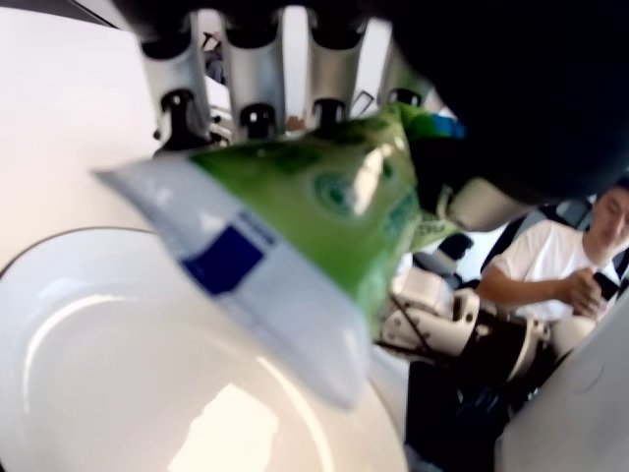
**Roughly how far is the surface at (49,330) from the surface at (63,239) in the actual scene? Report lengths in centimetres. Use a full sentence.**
From the surface at (49,330) to the surface at (63,239) it is 3.6cm.

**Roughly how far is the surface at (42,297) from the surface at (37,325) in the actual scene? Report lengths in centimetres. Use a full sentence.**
From the surface at (42,297) to the surface at (37,325) it is 1.1cm.

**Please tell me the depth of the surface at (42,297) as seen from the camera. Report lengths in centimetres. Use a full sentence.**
Measured from the camera, the surface at (42,297) is 11.5cm away.

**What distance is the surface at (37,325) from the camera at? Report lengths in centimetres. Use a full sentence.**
The surface at (37,325) lies at roughly 10.9cm from the camera.

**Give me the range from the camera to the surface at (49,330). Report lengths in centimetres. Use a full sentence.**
Looking through the camera, the surface at (49,330) is about 11.3cm away.

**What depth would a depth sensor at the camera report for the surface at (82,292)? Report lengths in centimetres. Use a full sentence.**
Relative to the camera, the surface at (82,292) sits at a depth of 13.1cm.

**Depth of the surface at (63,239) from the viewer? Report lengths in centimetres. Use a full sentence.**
The distance from the camera to the surface at (63,239) is 13.1cm.

